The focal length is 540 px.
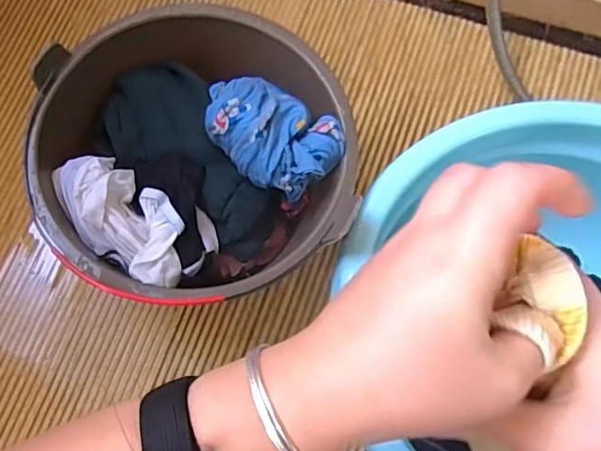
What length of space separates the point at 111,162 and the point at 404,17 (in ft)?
1.435

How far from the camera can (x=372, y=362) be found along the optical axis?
21.6cm

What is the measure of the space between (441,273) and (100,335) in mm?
438

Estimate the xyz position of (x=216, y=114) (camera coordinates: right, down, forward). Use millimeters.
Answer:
(-72, -91, 447)

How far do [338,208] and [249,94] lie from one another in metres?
0.118

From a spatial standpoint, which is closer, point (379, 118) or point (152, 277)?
point (152, 277)

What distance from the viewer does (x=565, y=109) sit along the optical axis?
0.536 meters

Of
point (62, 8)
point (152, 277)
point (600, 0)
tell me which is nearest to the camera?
point (152, 277)

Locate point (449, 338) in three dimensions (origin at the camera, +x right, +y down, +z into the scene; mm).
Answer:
(52, 42, 218)

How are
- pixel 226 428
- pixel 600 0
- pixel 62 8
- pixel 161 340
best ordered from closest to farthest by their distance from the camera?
pixel 226 428 < pixel 161 340 < pixel 62 8 < pixel 600 0

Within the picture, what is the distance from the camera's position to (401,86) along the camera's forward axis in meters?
0.709

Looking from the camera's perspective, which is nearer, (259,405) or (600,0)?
(259,405)

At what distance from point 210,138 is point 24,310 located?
29.4 cm

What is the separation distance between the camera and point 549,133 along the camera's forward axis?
1.802 ft

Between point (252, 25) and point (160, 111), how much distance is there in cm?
11.2

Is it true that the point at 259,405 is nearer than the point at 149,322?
Yes

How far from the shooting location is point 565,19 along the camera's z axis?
2.649 feet

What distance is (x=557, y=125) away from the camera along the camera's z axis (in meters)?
0.537

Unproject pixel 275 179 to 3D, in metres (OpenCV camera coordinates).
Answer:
(-0.024, -0.038, 0.460)

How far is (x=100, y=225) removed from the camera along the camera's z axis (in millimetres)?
430

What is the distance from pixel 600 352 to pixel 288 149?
26.9 centimetres

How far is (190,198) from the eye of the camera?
0.456 meters

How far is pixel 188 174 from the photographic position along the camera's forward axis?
0.463 meters
